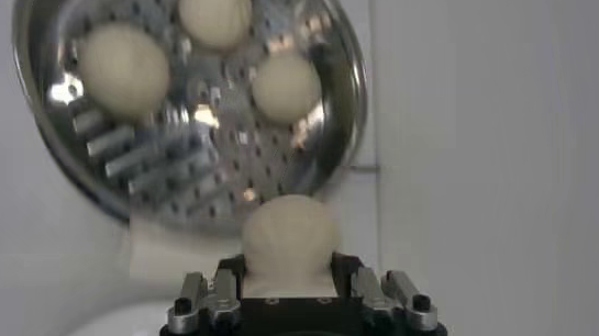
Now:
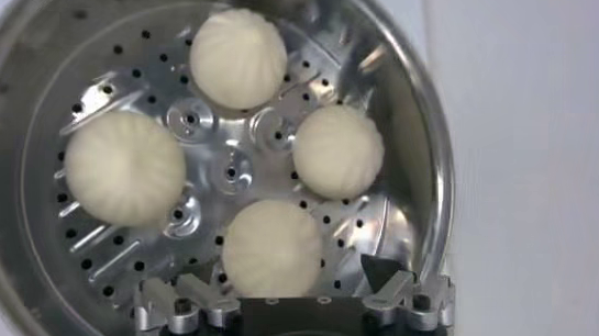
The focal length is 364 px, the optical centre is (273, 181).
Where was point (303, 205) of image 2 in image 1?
[257, 125]
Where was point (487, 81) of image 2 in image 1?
[413, 71]
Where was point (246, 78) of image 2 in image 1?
[222, 20]
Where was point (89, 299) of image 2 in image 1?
[87, 165]
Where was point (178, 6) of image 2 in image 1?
out of view
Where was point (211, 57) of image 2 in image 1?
[196, 1]
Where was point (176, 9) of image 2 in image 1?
out of view
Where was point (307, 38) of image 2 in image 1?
[270, 4]
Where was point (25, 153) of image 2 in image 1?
[47, 48]
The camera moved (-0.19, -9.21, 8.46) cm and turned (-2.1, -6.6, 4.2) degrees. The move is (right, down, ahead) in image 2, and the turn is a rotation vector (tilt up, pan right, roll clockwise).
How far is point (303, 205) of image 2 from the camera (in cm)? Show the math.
Same point in image 1: (257, 125)
Lens distortion: small
With the camera's turn undone = (257, 125) rotated by (2.1, 6.6, -4.2) degrees = (294, 111)
Shift in y = 111 - 205 = -94 px
Pixels from centre = 111 - 181 = -70 px
Depth = (focal length × move down - pixels from centre × move ahead) / shift = (364 × (-9.21) - (-70) × 8.46) / (-94) = (-3352.44 - (-592.2)) / (-94) = -2760.24 / (-94) = 29.4 cm
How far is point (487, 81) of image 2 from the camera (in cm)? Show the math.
Same point in image 1: (413, 71)
Lens distortion: small
With the camera's turn undone = (413, 71) rotated by (2.1, 6.6, -4.2) degrees = (456, 38)
Shift in y = 38 - 81 = -43 px
Pixels from centre = 38 - 181 = -143 px
Depth = (focal length × move down - pixels from centre × move ahead) / shift = (364 × (-9.21) - (-143) × 8.46) / (-43) = (-3352.44 - (-1209.78)) / (-43) = -2142.66 / (-43) = 49.8 cm
